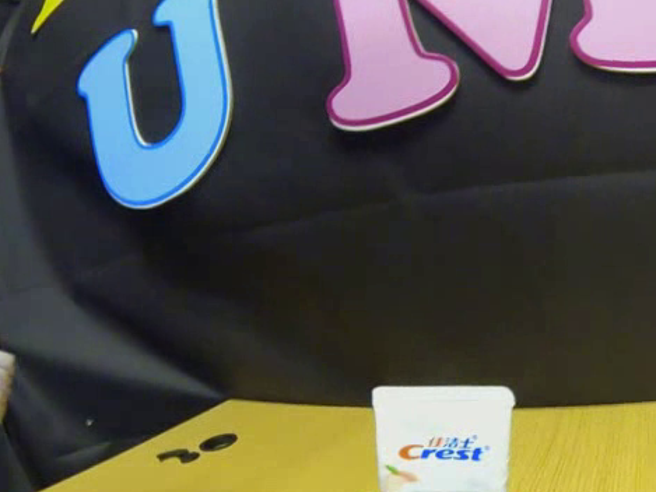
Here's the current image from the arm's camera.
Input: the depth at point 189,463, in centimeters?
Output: 48.9 centimeters
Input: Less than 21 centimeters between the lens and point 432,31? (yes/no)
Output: no
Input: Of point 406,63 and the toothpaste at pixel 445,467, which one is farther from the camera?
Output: point 406,63
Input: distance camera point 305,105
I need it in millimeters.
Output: 409 millimeters
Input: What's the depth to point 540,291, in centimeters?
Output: 34.9 centimeters
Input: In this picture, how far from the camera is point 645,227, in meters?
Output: 0.284 meters
